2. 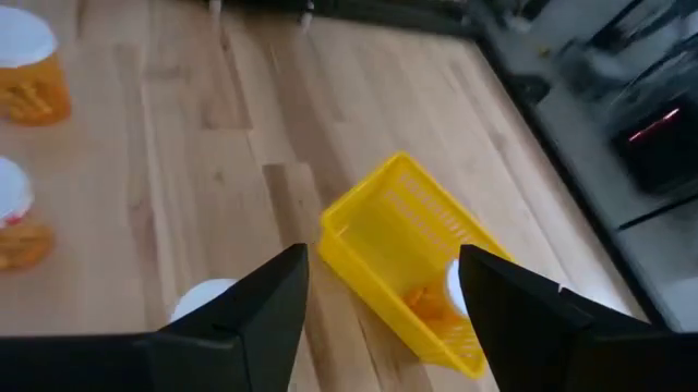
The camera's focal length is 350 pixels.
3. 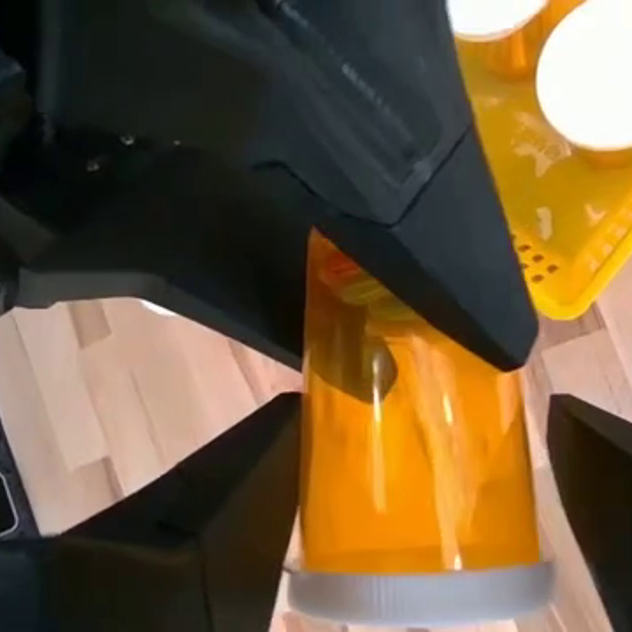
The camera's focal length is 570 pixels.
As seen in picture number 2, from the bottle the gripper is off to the right.
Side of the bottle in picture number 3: right.
